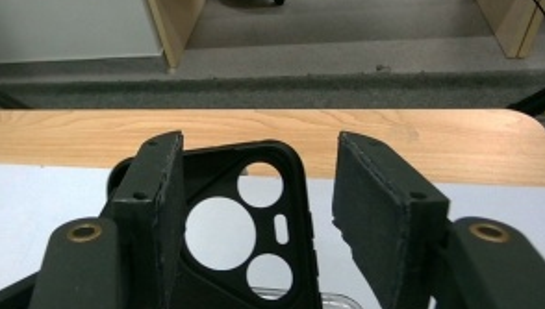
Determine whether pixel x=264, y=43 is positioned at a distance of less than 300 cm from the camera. yes
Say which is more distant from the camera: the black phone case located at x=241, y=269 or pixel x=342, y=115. pixel x=342, y=115
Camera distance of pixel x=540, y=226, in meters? 0.252 m
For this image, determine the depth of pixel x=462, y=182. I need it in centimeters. 30.2 cm
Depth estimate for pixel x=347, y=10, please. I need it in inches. 67.1 in
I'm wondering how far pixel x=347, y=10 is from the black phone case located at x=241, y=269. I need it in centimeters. 170.8 cm
